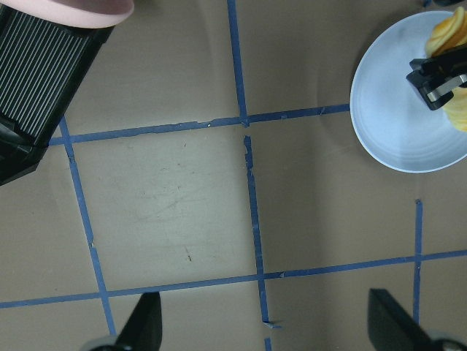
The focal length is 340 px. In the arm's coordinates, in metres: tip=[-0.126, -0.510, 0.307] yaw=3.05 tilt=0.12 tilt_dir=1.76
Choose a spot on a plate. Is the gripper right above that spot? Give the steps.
Plate: pixel (394, 110)
Where the gripper would land: (238, 167)
Error right in the picture ≈ 0.208 m
Error up in the picture ≈ 0.074 m
Picture right, in the arm's axes = (cos(yaw), sin(yaw)) = (cos(3.05), sin(3.05)) = (-0.996, 0.091)
Picture up, in the arm's axes = (-sin(yaw), cos(yaw)) = (-0.091, -0.996)
Move = error right * picture right + error up * picture up = 0.208 * (-0.996, 0.091) + 0.074 * (-0.091, -0.996) = (-0.214, -0.055) m
New position = tip + move = (-0.126, -0.510) + (-0.214, -0.055) = (-0.340, -0.565) m
Distance to move = sqrt((-0.214)^2 + (-0.055)^2) = 0.221 m
Lined up (within 0.02 m)? 0.221 >= 0.02, so no
